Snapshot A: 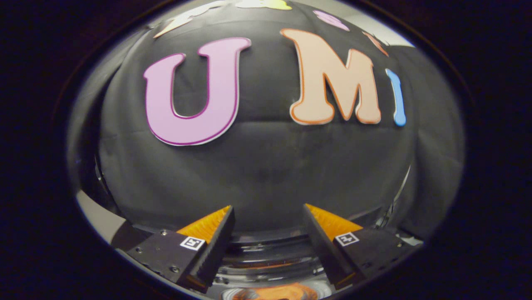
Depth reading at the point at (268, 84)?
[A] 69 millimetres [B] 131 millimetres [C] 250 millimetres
C
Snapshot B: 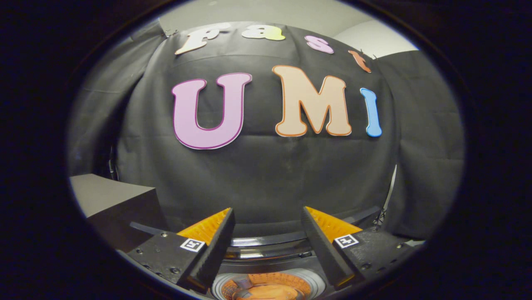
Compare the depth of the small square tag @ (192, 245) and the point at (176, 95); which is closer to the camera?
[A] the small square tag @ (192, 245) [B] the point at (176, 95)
A
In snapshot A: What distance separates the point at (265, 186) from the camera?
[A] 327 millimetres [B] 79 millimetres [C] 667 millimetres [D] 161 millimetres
A
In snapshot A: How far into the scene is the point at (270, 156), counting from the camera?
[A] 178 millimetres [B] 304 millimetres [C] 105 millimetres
B
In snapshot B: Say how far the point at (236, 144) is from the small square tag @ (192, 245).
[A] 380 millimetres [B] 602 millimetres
A
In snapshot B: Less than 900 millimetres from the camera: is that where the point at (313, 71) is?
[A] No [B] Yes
B
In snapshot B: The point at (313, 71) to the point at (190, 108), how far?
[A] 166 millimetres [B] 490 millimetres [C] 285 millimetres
B
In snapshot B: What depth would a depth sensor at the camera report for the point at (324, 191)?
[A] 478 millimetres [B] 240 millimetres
A
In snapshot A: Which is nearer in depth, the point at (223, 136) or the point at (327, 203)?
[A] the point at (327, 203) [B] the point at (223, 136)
B
